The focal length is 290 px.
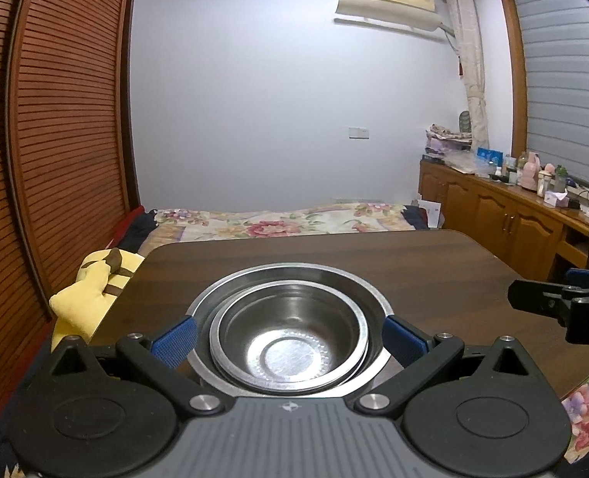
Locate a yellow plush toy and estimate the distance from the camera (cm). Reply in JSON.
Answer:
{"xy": [85, 293], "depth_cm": 46.8}

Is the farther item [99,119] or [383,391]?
[99,119]

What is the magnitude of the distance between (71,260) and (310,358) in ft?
3.194

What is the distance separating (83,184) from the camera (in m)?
0.870

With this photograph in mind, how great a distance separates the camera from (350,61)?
77.96 inches

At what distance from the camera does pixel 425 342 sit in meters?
0.099

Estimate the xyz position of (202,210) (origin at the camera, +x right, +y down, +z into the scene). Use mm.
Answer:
(-774, -248, 2335)

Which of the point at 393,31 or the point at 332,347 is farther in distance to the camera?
the point at 393,31

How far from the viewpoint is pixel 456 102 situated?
2113 millimetres

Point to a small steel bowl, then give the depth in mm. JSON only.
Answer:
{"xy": [290, 343], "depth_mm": 261}

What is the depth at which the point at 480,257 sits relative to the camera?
1.590 feet

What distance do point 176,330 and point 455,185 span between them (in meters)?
2.146

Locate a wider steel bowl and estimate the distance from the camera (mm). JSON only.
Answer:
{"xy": [328, 279], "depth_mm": 290}

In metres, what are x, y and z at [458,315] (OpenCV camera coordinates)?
(0.223, 0.101, 0.336)

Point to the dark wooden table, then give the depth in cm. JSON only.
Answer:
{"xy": [425, 261], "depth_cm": 48.1}

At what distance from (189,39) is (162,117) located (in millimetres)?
697

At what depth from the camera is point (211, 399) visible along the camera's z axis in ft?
0.199

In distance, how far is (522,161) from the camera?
1.403 metres

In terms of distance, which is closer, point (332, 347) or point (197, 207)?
point (332, 347)

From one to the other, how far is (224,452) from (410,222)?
60.78 inches

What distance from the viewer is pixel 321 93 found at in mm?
2073
